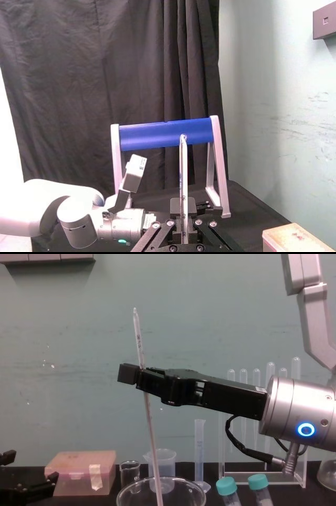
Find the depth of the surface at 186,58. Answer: 0.97 metres
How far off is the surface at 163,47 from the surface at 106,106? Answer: 0.48 metres
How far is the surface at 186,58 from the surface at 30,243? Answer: 1.55 metres
